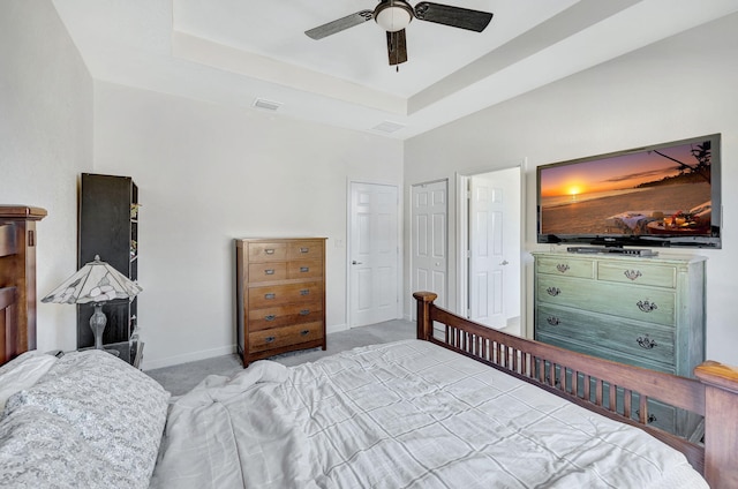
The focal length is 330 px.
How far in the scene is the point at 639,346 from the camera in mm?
2066

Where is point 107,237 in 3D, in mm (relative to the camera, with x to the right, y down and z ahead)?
(-2009, -58, 2539)

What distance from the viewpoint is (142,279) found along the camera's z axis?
314 cm

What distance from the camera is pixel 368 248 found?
4.61 m

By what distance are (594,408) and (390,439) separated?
92cm

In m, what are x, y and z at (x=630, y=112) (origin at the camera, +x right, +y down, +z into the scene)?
(2.01, -1.02, 2.54)

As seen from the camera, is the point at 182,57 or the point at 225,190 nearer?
the point at 182,57

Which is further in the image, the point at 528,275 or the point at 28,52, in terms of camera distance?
the point at 528,275

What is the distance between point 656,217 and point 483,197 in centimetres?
203

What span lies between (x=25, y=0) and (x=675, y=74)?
3.87 metres

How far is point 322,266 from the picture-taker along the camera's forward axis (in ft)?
11.9

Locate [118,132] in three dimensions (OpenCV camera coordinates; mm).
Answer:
(-2296, -1029, 3021)

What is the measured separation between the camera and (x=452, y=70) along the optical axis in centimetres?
321

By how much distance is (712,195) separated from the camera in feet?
6.79

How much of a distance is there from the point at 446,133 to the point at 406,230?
1467 millimetres

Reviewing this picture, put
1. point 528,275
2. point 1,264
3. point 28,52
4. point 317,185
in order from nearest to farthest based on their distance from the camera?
point 1,264 → point 28,52 → point 528,275 → point 317,185

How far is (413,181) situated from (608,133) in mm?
2441

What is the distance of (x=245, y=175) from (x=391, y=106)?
1818 mm

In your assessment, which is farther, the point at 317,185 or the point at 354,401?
the point at 317,185

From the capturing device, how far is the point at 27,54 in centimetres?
159

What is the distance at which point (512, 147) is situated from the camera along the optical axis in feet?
11.2

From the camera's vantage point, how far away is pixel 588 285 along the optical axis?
2.31 m

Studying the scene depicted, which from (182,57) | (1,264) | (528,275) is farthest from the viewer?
(528,275)
